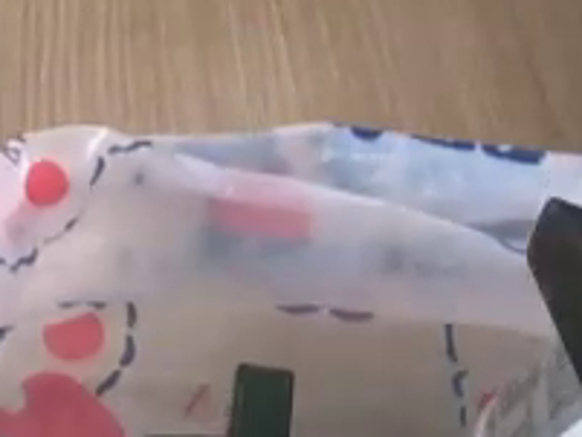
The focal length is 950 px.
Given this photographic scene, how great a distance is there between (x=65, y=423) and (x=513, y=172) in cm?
13.8

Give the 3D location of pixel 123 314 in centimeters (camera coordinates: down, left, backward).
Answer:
(2.7, 4.7, -26.1)

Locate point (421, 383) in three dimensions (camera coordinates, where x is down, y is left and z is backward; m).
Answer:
(0.047, -0.035, -0.275)

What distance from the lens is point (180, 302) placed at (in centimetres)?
25.9

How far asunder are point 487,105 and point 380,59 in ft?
0.13

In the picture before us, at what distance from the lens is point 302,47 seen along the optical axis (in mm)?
354

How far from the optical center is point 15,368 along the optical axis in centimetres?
27.0

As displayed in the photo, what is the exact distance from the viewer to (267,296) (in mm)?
261

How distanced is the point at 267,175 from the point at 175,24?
0.452 ft

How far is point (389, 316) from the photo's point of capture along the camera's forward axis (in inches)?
10.48

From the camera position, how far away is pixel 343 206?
23.6 cm

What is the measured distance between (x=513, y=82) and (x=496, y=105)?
13 millimetres

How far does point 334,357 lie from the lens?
0.27 meters

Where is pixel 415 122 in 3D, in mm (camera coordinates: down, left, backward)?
(-32, -40, -342)

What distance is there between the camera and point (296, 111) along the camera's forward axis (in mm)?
337

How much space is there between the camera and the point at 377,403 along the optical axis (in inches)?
10.77
